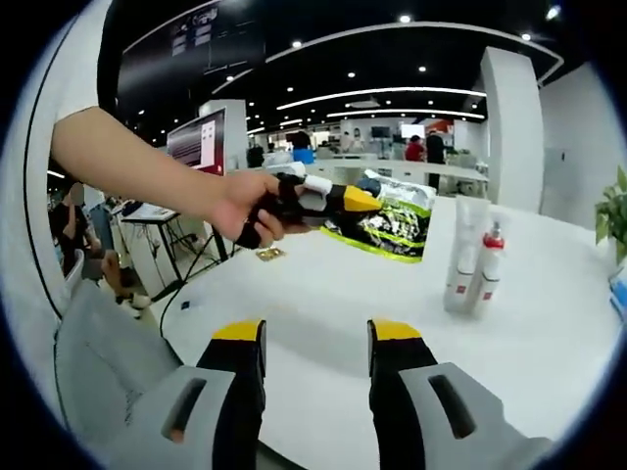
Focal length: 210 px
How do the point at (196, 290) and the red cap near (493, 240) compare, which is closer to the camera? the red cap near (493, 240)
Can you estimate how far the red cap near (493, 240) is from the tall white tube near (463, 257)? about 0.057 meters
Give me the depth of the tall white tube near (463, 257). about 0.247 meters
